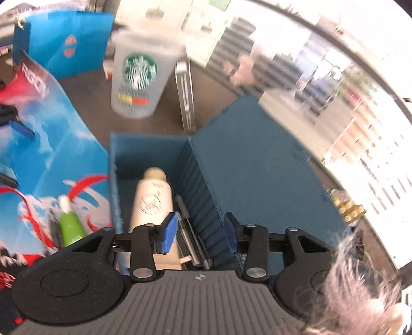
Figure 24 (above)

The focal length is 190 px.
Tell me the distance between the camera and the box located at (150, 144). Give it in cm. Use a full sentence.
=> The camera's distance to the box located at (150, 144) comes out to 25.0cm.
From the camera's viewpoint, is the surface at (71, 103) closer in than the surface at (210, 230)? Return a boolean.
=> false
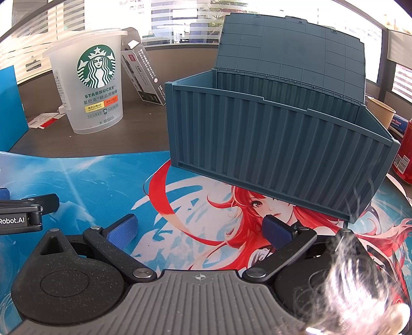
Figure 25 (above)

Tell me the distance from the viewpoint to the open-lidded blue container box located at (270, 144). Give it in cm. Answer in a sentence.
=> From the lens, the open-lidded blue container box located at (270, 144) is about 15.3cm away.
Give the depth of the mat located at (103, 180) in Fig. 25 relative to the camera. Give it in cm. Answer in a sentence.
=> The scene depth at the mat located at (103, 180) in Fig. 25 is 20.2cm.
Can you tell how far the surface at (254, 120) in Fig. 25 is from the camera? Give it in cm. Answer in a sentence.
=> The estimated depth of the surface at (254, 120) in Fig. 25 from the camera is 14.8cm.
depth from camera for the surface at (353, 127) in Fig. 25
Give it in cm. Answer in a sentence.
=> The range from the camera to the surface at (353, 127) in Fig. 25 is 10.8cm.
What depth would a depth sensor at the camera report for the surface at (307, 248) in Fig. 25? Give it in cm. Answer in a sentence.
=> Looking through the camera, the surface at (307, 248) in Fig. 25 is about 7.0cm away.
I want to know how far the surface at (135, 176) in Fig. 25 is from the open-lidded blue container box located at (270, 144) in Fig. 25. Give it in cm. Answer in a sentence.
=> The surface at (135, 176) in Fig. 25 and the open-lidded blue container box located at (270, 144) in Fig. 25 sit about 14.6cm from each other.
